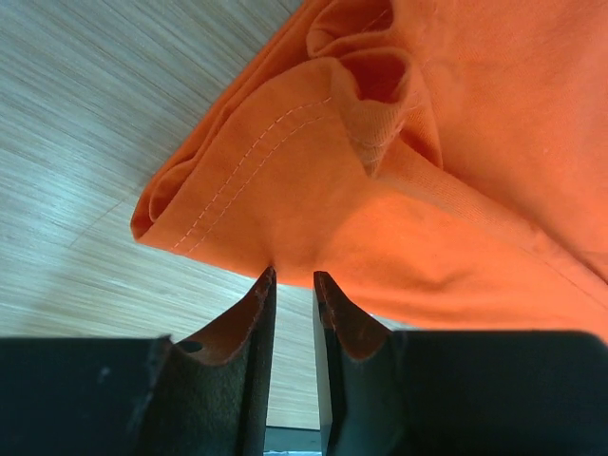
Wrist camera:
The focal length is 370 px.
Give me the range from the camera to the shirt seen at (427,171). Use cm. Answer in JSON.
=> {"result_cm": 11.9}
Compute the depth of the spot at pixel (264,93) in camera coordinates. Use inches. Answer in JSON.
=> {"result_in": 4.0}
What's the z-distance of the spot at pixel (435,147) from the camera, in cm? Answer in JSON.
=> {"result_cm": 12.3}
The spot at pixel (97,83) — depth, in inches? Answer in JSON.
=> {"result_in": 3.9}
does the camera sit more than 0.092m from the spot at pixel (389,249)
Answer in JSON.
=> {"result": true}
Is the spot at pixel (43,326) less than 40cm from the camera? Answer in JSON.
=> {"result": true}
